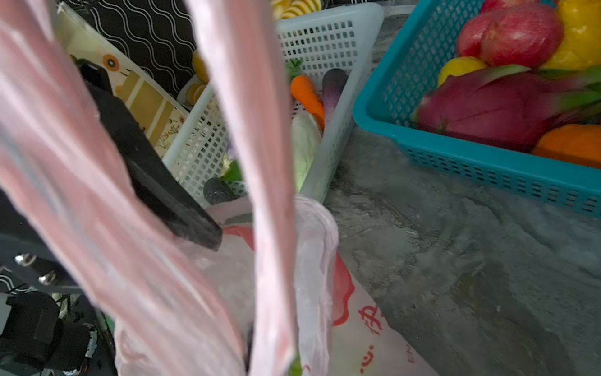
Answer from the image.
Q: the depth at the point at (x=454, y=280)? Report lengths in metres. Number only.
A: 0.323
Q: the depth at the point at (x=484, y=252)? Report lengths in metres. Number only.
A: 0.326
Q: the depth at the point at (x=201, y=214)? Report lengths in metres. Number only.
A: 0.130
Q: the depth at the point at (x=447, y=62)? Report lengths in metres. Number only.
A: 0.415
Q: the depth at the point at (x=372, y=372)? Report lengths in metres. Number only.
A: 0.204
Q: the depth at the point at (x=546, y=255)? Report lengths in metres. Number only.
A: 0.309
